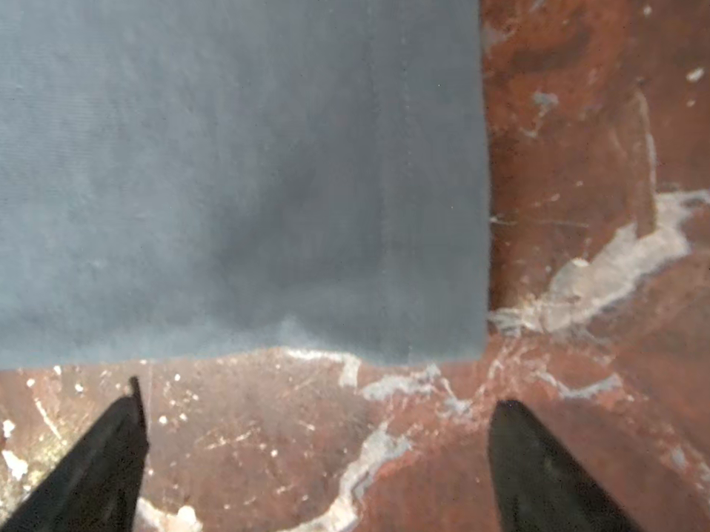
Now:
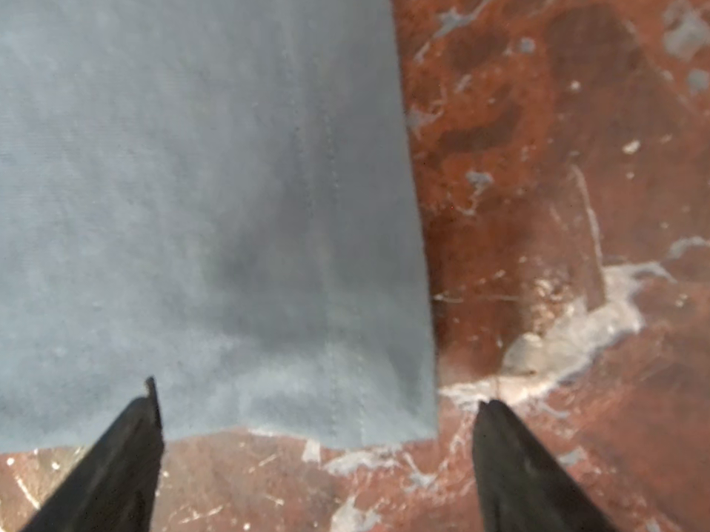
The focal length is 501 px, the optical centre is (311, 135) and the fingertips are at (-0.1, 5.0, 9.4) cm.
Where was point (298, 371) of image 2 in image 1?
[348, 288]
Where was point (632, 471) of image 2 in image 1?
[663, 399]
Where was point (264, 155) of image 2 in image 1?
[334, 65]
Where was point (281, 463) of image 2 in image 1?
[317, 387]
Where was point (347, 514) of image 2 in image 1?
[378, 440]
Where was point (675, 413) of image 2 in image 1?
out of view
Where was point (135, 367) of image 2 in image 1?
[178, 282]
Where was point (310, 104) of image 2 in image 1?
[387, 13]
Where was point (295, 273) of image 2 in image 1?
[354, 189]
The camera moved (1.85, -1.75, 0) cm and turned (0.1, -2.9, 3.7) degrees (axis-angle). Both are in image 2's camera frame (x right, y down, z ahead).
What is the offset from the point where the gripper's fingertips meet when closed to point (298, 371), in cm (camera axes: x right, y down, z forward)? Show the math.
Same point in image 1: (348, 288)
Lens distortion: small
Corrected for the turn = (348, 288) rotated by (-0.1, 2.9, -3.7) degrees = (384, 286)
Parallax in x = 384 - 298 = 86 px
Pixels from centre = 384 - 311 = 73 px
Depth = (focal length · move right - pixels from centre · move ahead) / parallax = (501 · 1.85 - 73 · 0) / 86 = (926.85 - 0) / 86 = 926.85 / 86 = 10.8 cm
Right of the camera ≈ -0.3 cm
Down from the camera ≈ 4.8 cm
From the fingertips = (right, down, depth) - fingertips = (-0.3, 4.8, 10.8) - (-0.1, 5.0, 9.4) = (-0.2, -0.2, 1.4) cm
Between the fingers? maybe
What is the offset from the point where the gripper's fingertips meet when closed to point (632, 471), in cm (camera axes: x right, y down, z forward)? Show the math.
Same point in image 1: (663, 399)
Lens distortion: small
Corrected for the turn = (663, 399) rotated by (-0.1, 2.9, -3.7) degrees = (720, 385)
Parallax in x = 720 - 632 = 88 px
Pixels from centre = 720 - 311 = 409 px
Depth = (focal length · move right - pixels from centre · move ahead) / parallax = (501 · 1.85 - 409 · 0) / 88 = (926.85 - 0) / 88 = 926.85 / 88 = 10.5 cm
Right of the camera ≈ 6.8 cm
Down from the camera ≈ 6.6 cm
From the fingertips = (right, down, depth) - fingertips = (6.8, 6.6, 10.5) - (-0.1, 5.0, 9.4) = (6.9, 1.6, 1.1) cm
Between the fingers? no
